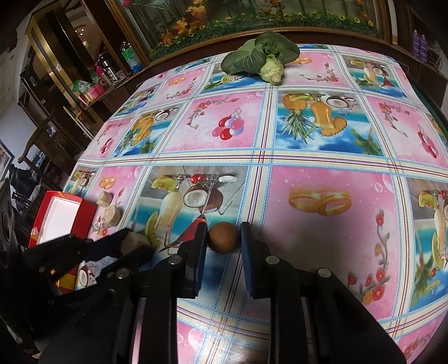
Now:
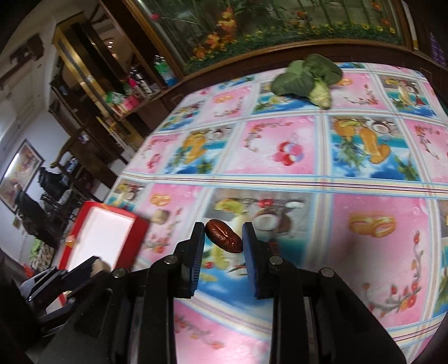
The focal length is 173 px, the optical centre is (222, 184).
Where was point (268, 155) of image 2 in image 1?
[207, 130]
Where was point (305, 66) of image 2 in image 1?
[257, 43]
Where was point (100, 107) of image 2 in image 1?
[68, 97]
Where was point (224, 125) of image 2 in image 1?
[173, 105]
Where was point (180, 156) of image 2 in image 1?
[129, 139]
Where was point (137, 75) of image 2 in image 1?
[104, 62]
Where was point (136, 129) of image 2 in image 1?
[101, 117]
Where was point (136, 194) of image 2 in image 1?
[88, 180]
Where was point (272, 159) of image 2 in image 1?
[210, 134]
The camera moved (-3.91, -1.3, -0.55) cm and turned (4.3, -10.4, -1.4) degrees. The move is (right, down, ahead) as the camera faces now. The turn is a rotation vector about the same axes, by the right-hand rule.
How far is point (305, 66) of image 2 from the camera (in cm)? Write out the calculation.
In image 1: (257, 43)
Lens distortion: too large to triangulate
Depth by eye ≈ 22.0 cm
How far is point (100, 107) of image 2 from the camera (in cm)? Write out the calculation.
In image 1: (68, 97)
Lens distortion: too large to triangulate
Depth by eye ≈ 166.6 cm
